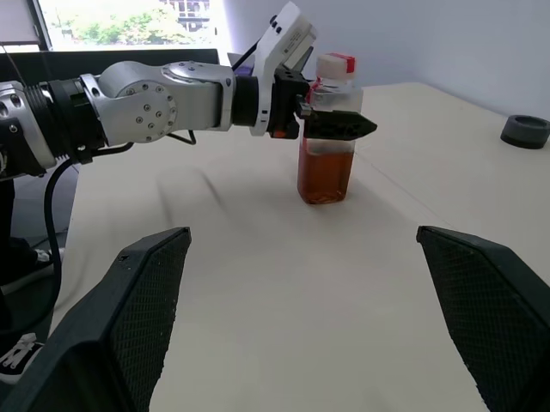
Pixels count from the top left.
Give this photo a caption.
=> A robot arm reaches across a pale table to grip a bottle of reddish-brown liquid.
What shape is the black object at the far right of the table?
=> Short and round, like a ring
Depth of the bottle at x=326, y=142 from the viewer?
=> About 35.7 centimetres.
Length of the straight line joining the drink at x=324, y=176 and the bottle at x=326, y=142?
=> Straight line: 4.4 centimetres.
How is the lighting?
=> Daylight from a bright, overexposed window lights the scene, leaving soft shadows on the table.
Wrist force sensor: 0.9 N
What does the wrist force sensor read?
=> The wrist force sensor reads 0.9 N.
For this image, determine the depth of pixel x=95, y=85.
=> It's about 27.2 centimetres away.
